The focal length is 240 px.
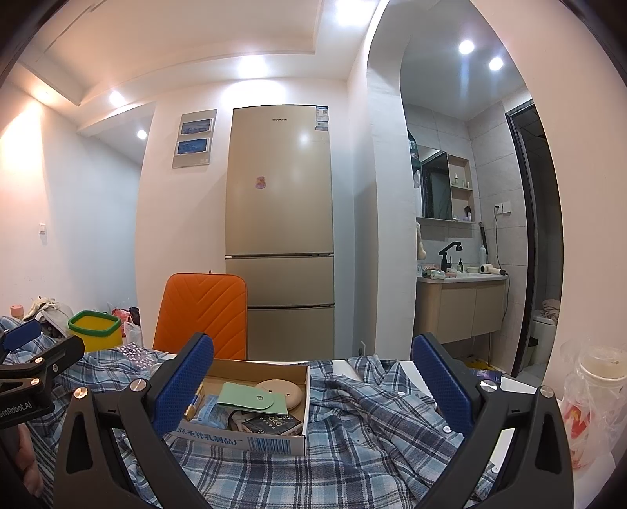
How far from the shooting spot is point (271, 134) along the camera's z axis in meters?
1.07

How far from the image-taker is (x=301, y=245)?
110.7cm

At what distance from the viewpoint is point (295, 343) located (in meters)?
1.12

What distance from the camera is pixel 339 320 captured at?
167.3 centimetres

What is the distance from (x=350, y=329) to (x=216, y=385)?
4.667ft

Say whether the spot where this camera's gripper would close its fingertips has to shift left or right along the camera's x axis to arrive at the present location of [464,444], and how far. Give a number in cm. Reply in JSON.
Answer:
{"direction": "right", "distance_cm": 4.0}

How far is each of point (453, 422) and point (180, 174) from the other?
191.3 centimetres

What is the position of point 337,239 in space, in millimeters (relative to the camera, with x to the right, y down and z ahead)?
(169, -167, 1646)

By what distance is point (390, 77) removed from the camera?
3.799 feet

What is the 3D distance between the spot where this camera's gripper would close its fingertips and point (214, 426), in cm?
22.6

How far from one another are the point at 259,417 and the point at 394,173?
129.2 centimetres

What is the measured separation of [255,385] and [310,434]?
0.15m

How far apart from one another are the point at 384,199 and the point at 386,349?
827mm

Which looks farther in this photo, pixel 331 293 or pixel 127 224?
pixel 127 224

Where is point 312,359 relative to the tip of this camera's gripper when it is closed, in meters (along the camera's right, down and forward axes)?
(-0.007, 0.435, 1.000)

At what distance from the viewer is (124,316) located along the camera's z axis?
2090 mm

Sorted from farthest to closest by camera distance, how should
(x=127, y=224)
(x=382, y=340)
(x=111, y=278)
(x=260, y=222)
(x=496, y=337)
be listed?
(x=127, y=224), (x=111, y=278), (x=496, y=337), (x=382, y=340), (x=260, y=222)

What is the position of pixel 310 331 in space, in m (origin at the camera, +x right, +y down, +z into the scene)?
(-0.015, 0.322, 1.124)

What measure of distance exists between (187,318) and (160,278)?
1.09 meters

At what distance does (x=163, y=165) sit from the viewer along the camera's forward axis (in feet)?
4.86

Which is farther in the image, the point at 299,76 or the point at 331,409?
the point at 299,76

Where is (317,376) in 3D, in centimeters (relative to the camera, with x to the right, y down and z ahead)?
(0.8, 21.1, 41.6)

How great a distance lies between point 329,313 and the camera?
1133 mm

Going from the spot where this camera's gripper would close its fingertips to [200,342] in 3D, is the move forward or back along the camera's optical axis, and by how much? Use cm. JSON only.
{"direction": "back", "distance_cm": 4.0}

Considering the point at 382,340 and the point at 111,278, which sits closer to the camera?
the point at 382,340

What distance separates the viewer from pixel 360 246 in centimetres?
152.6

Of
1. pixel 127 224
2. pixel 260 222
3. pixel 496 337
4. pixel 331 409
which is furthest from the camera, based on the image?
pixel 127 224
